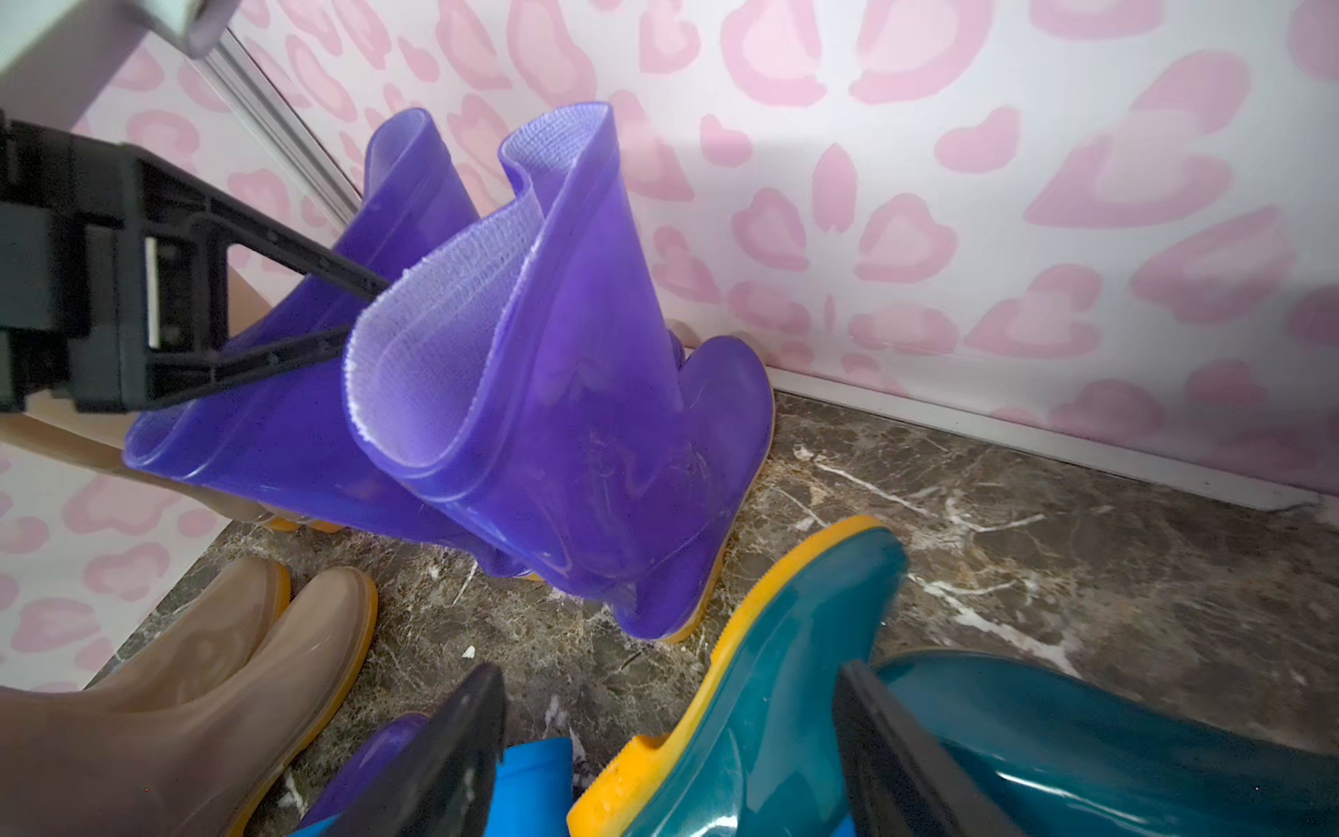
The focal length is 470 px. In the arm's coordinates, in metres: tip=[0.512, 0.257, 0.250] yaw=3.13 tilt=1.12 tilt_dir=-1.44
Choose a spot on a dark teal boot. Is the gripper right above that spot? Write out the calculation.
Dark teal boot: at (761, 690)
Going straight down, the gripper lands at: (762, 749)
Offset right in the image ≈ 0.003 m
Offset up in the image ≈ 0.023 m
Image right, in the arm's axes = (cos(yaw), sin(yaw)) = (cos(3.13), sin(3.13)) = (-1.000, 0.012)
Image up, in the arm's axes = (-sin(yaw), cos(yaw)) = (-0.012, -1.000)
Move = offset right · image right + offset up · image up = 0.003 · (-1.000, 0.012) + 0.023 · (-0.012, -1.000) = (-0.003, -0.023) m
Goal = tip + move = (0.512, 0.257) + (-0.003, -0.023) = (0.509, 0.234) m
Length of the move = √((-0.003)² + (-0.023)²) = 0.023 m
Lined up (within 0.02 m)? 0.023 ≥ 0.02, so no
